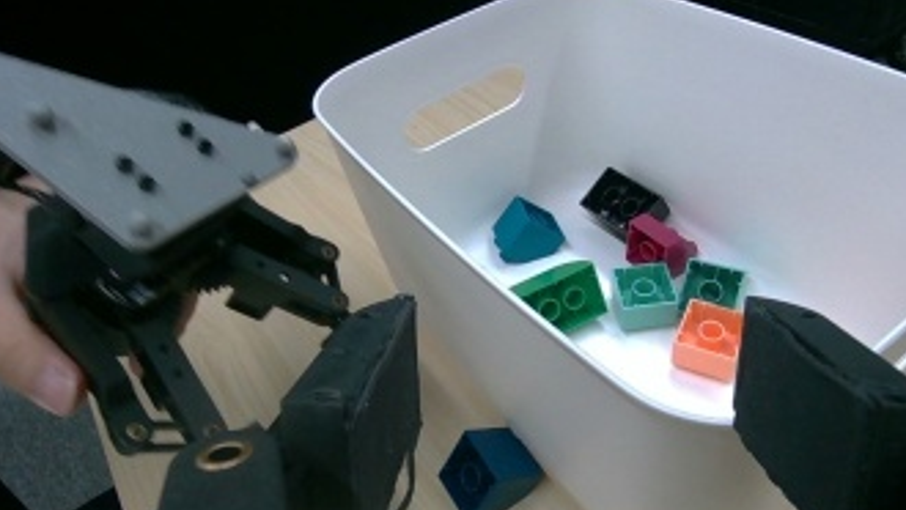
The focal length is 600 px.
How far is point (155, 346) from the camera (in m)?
0.20
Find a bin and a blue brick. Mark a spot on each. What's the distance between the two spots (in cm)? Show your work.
Bin: pixel (715, 39), depth ≈ 29.1 cm
Blue brick: pixel (490, 472), depth ≈ 27.4 cm
Gap in the image plane ≈ 23.4 cm
Depth gap = 29.1 - 27.4 = 1.7 cm
Straight-line distance = sqrt(gap in the image plane^2 + depth gap^2) = sqrt(23.4^2 + 1.7^2) = 23.5 cm
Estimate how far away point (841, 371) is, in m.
0.07
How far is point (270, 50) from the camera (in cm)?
88.2
